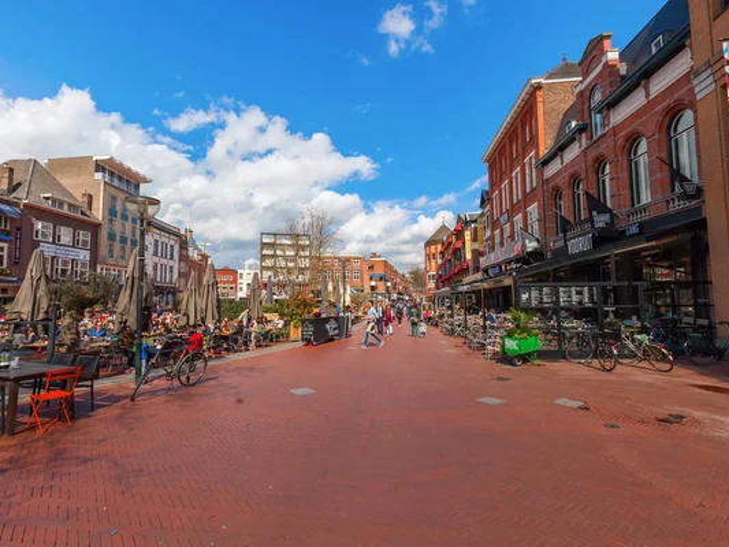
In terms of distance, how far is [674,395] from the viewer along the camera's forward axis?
24.2 ft

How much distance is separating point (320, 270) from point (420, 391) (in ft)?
99.7

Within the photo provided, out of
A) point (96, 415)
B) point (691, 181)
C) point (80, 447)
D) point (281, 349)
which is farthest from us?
point (281, 349)

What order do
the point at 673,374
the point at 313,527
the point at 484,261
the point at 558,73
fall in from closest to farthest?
the point at 313,527 < the point at 673,374 < the point at 558,73 < the point at 484,261

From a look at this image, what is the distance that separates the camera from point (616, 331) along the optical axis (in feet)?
35.4

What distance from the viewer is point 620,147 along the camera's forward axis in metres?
16.2

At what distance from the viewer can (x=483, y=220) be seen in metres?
39.4

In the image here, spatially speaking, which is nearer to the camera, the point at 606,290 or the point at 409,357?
the point at 409,357

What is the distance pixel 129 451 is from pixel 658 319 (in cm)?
1397

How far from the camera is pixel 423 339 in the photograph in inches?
802

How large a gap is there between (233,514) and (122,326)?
9295mm

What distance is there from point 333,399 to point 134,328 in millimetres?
6287

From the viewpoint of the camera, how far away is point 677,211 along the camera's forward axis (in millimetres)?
13100

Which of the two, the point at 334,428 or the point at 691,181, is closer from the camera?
the point at 334,428

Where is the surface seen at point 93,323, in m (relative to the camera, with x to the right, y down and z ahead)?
(-12.51, 2.31, 19.28)

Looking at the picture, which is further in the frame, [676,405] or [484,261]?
[484,261]

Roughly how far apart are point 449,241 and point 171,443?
5826cm

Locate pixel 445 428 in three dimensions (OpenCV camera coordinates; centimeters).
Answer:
(111, 214, 573)

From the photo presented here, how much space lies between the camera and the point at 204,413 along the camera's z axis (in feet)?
22.2

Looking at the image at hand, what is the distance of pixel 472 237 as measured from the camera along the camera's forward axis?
44351 millimetres

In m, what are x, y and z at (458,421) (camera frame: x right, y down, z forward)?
(1.38, 2.17, 6.06)

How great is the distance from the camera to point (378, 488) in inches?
154

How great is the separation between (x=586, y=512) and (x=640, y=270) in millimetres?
15323
